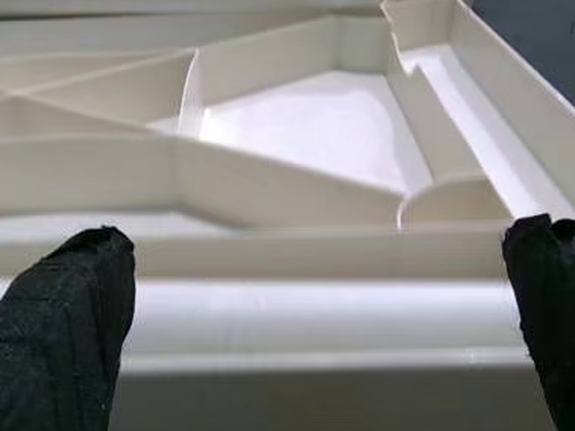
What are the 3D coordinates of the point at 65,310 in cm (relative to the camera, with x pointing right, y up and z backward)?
(-2.7, -1.2, -7.5)

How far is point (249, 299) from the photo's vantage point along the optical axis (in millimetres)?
140

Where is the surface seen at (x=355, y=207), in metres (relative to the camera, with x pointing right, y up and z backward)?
(0.020, 0.002, -0.183)

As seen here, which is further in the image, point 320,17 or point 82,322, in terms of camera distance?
point 320,17

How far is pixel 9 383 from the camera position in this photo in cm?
6.3

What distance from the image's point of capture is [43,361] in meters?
0.068

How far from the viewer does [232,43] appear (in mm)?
308

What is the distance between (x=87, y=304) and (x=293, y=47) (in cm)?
27.0

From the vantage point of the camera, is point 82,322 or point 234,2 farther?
point 234,2

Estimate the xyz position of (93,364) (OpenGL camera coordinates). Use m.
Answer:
(-0.026, -0.020, -0.082)

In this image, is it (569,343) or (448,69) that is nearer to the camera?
(569,343)

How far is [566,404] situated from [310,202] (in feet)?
0.367

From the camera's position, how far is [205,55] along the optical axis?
295mm

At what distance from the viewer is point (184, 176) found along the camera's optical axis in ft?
0.683

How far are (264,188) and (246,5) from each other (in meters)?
0.188

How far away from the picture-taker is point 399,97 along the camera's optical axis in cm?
30.4

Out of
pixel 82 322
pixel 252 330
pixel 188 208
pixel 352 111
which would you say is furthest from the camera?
pixel 352 111

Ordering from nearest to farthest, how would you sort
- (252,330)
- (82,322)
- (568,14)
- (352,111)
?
1. (82,322)
2. (252,330)
3. (352,111)
4. (568,14)

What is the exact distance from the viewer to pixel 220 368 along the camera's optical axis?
13.1 cm

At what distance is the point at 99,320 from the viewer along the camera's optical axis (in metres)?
0.085

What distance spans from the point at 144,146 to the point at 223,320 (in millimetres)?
88

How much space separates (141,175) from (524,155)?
0.147 meters

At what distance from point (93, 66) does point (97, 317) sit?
239 millimetres
